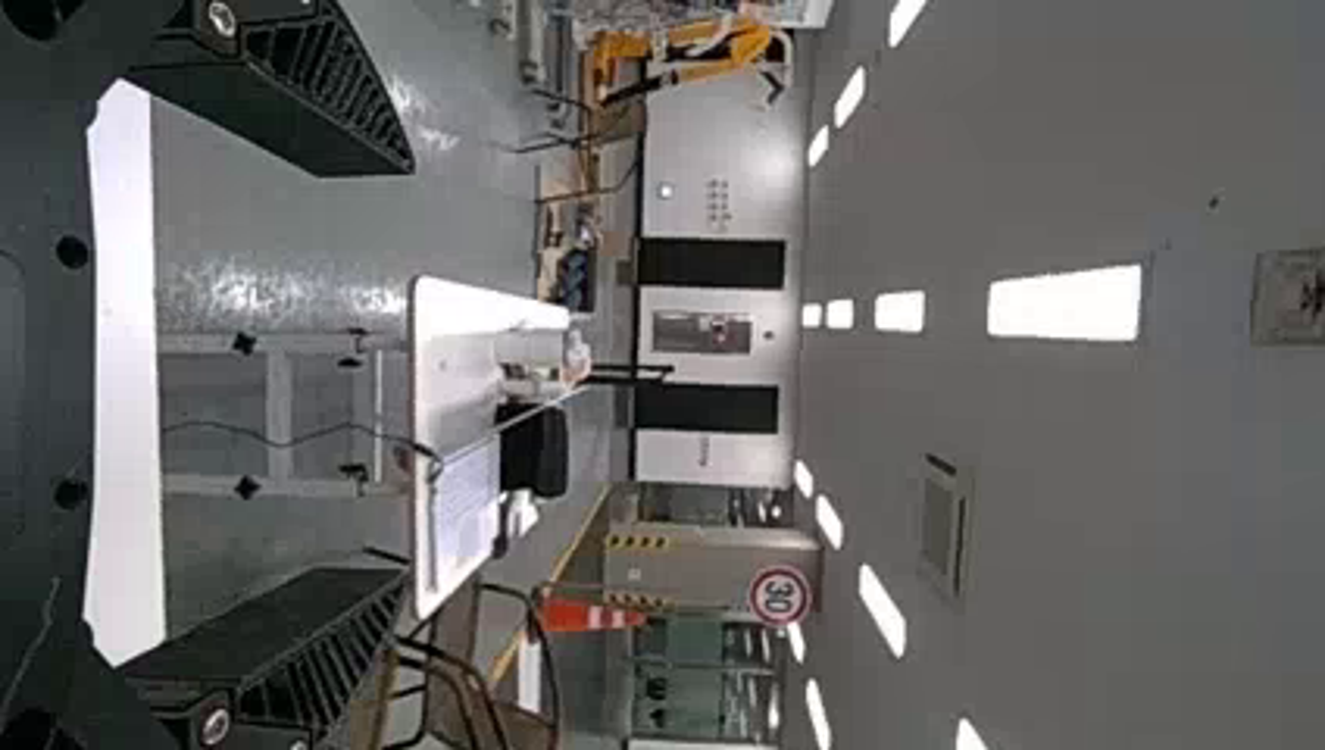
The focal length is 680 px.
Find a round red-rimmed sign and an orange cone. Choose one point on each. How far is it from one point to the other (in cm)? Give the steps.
Round red-rimmed sign: pixel (779, 585), depth ~ 490.8 cm
Orange cone: pixel (573, 617), depth ~ 477.4 cm
Difference across the image ~ 149.1 cm
Depth difference = 490.8 - 477.4 = 13.4 cm
Straight-line distance = sqrt(difference across the image**2 + depth difference**2) = sqrt(149.1**2 + 13.4**2) = 149.7 cm
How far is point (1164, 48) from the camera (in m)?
2.35
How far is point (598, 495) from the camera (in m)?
8.12
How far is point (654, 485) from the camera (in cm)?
959.5
